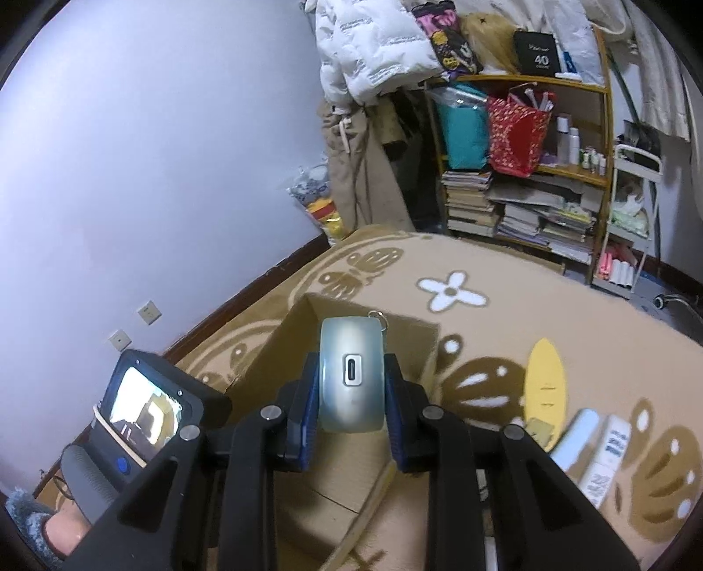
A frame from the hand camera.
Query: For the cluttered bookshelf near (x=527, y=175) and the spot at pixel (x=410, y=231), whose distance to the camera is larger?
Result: the spot at pixel (x=410, y=231)
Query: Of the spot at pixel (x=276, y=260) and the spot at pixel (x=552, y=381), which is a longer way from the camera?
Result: the spot at pixel (x=276, y=260)
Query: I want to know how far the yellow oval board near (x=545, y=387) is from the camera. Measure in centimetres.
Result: about 23.3 centimetres
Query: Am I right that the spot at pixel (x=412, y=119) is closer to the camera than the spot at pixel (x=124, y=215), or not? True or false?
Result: false
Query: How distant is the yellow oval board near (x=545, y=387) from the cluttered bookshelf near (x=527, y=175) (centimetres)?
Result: about 76.7 centimetres
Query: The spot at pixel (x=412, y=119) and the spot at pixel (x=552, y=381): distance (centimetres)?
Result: about 115.4 centimetres
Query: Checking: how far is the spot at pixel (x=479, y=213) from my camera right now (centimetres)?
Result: about 98.2 centimetres
